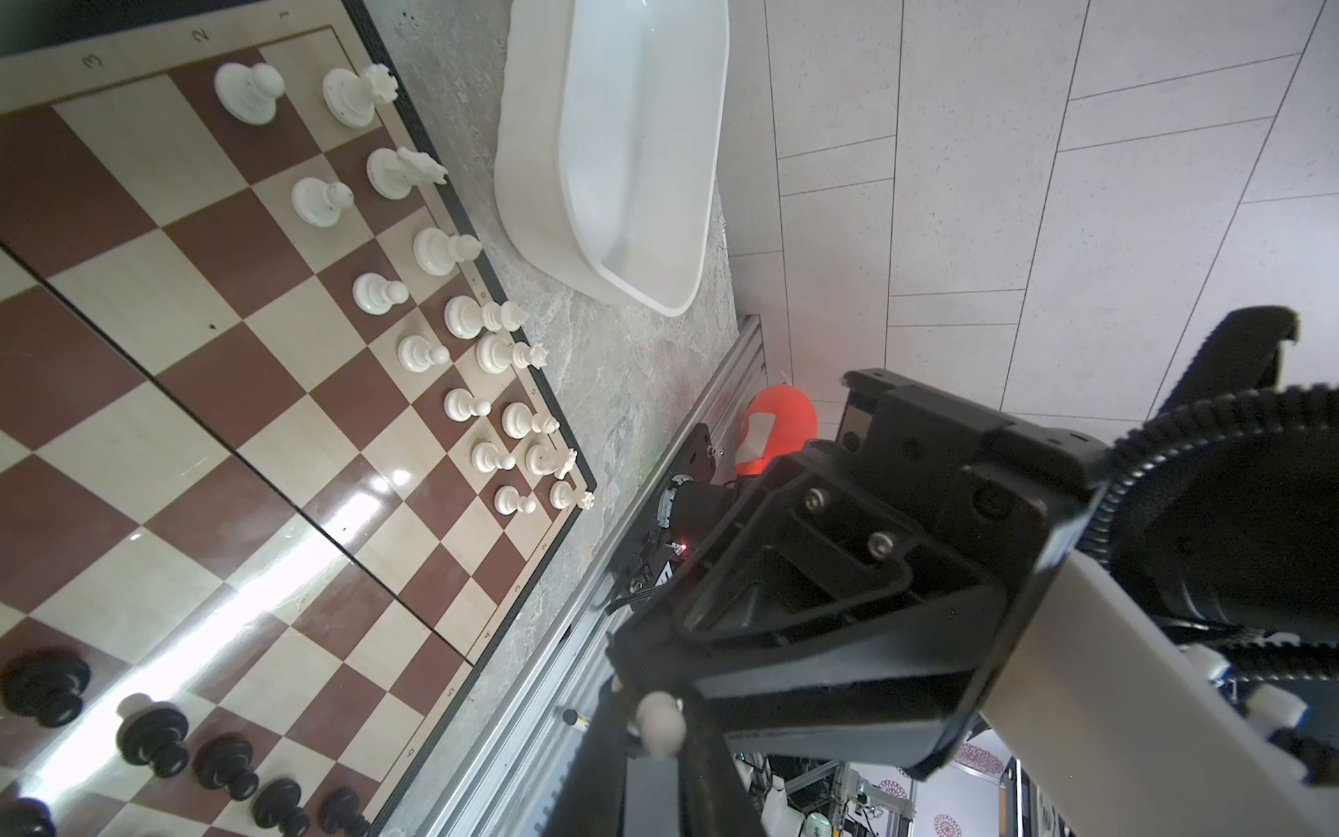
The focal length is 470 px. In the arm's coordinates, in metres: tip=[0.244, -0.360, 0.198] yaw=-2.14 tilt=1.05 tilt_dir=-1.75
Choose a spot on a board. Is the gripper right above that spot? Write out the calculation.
Board: at (262, 547)
Where the gripper would land: (264, 557)
Gap right in the picture ≈ 0.000 m
Gap up in the picture ≈ 0.004 m
Picture right, in the arm's axes = (cos(yaw), sin(yaw)) = (cos(-2.14), sin(-2.14)) = (-0.539, -0.842)
Picture up, in the arm's axes = (-sin(yaw), cos(yaw)) = (0.842, -0.539)
Move = gap right × picture right + gap up × picture up = 0.000 × (-0.539, -0.842) + 0.004 × (0.842, -0.539) = (0.003, -0.002) m
New position = tip + move = (0.244, -0.360) + (0.003, -0.002) = (0.247, -0.362) m
Distance to move = √(0.003² + (-0.002)²) = 0.004 m
Lined up (within 0.02 m)? 0.004 < 0.02, so yes
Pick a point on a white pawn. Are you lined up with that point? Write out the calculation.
White pawn: at (248, 88)
Where the gripper would land: (264, 557)
Gap right in the picture ≈ 0.002 m
Gap up in the picture ≈ 0.152 m
Picture right, in the arm's axes = (cos(yaw), sin(yaw)) = (cos(-2.14), sin(-2.14)) = (-0.539, -0.842)
Picture up, in the arm's axes = (-sin(yaw), cos(yaw)) = (0.842, -0.539)
Move = gap right × picture right + gap up × picture up = 0.002 × (-0.539, -0.842) + 0.152 × (0.842, -0.539) = (0.127, -0.084) m
New position = tip + move = (0.244, -0.360) + (0.127, -0.084) = (0.371, -0.444) m
Distance to move = √(0.127² + (-0.084)²) = 0.152 m
Lined up (within 0.02 m)? 0.152 ≥ 0.02, so no
